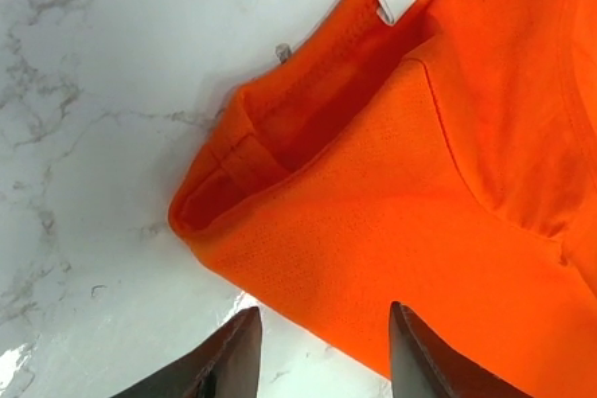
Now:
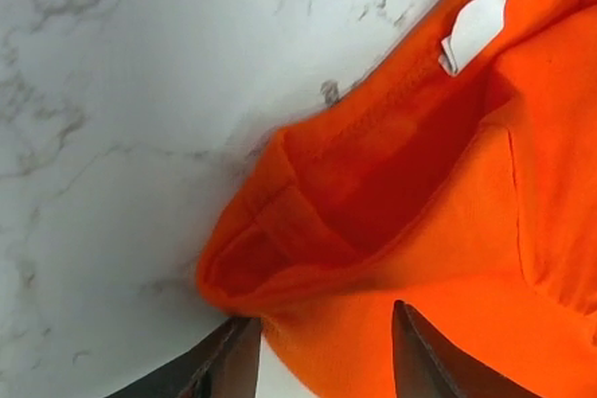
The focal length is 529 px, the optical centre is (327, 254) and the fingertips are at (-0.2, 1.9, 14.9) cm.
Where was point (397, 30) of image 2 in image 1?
out of view
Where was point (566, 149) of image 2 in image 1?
[511, 81]
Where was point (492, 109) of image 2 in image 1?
[414, 47]
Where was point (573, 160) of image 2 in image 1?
[519, 91]
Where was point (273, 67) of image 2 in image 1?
[231, 36]
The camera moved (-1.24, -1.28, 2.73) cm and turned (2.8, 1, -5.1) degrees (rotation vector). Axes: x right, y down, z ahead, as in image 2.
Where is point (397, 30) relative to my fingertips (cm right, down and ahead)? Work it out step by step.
Same point in image 1: out of view, so can't triangulate
Estimated depth ~ 15.4 cm
Right of the camera = (x - centre x) * depth / focal length = (397 - 327) * 15.4 / 529 = 2.0 cm
Down from the camera = (y - centre y) * depth / focal length = (30 - 254) * 15.4 / 529 = -6.5 cm
From the fingertips = (right, down, depth) - fingertips = (2.0, -6.5, 15.4) - (-0.2, 1.9, 14.9) = (2.2, -8.4, 0.5) cm
Between the fingers? no
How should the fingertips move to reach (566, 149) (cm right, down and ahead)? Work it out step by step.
Same point in image 1: (511, 81)
Lens distortion: small
Corrected for the turn = (511, 81) rotated by (-2.8, -1, 5.1) degrees = (511, 126)
Disparity in x = 511 - 566 = -55 px
Pixels from centre = 511 - 327 = 184 px
Depth = (focal length * move right - pixels from centre * move ahead) / disparity = (529 * (-1.24) - 184 * 2.73) / (-55) = (-655.96 - 502.32) / (-55) = -1158.28 / (-55) = 21.1 cm
Right of the camera = (x - centre x) * depth / focal length = (566 - 327) * 21.1 / 529 = 9.5 cm
Down from the camera = (y - centre y) * depth / focal length = (149 - 254) * 21.1 / 529 = -4.2 cm
From the fingertips = (right, down, depth) - fingertips = (9.5, -4.2, 21.1) - (-0.2, 1.9, 14.9) = (9.7, -6.1, 6.2) cm
Between the fingers? no
